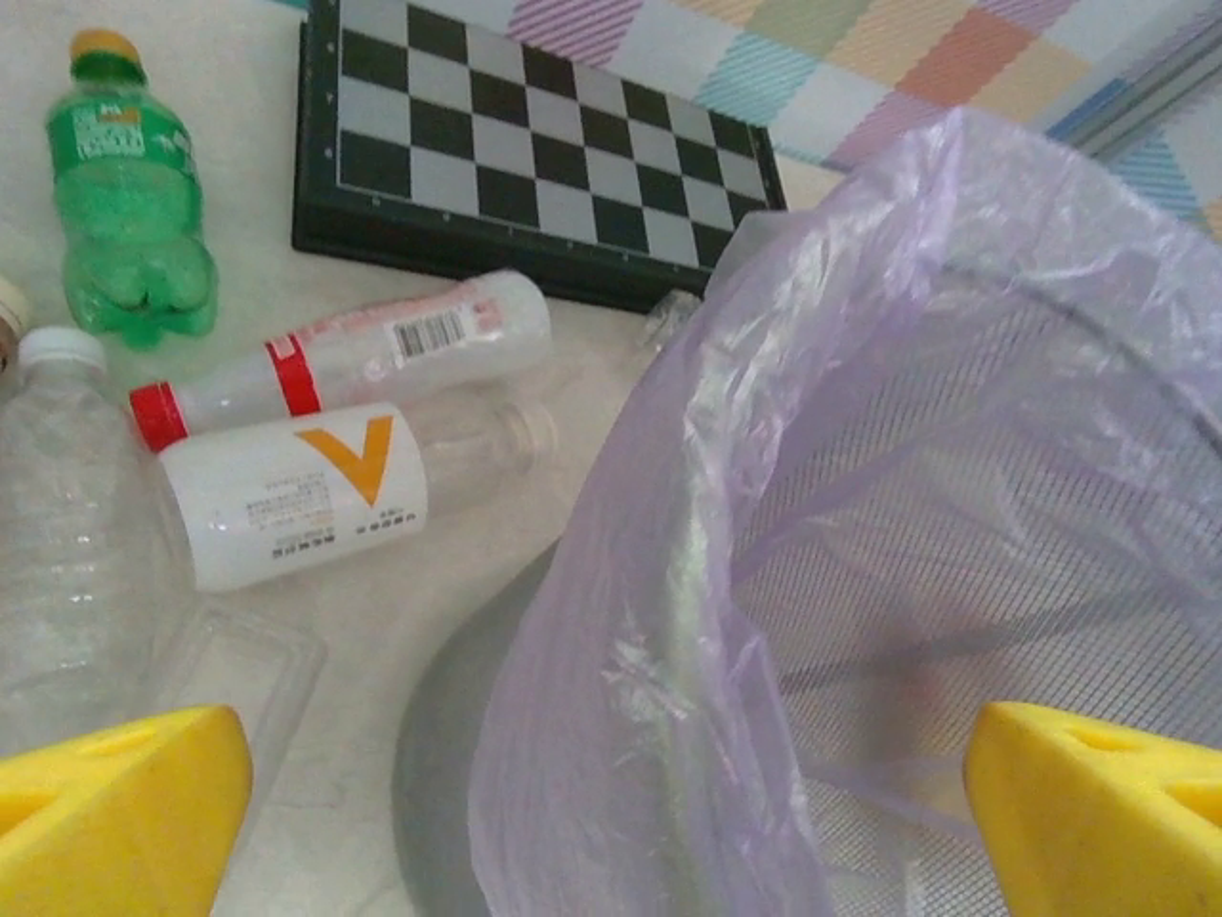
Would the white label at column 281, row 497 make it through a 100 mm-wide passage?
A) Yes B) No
A) Yes
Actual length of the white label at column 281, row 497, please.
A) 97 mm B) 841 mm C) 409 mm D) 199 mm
A) 97 mm
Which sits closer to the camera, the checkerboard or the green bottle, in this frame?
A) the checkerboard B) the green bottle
B) the green bottle
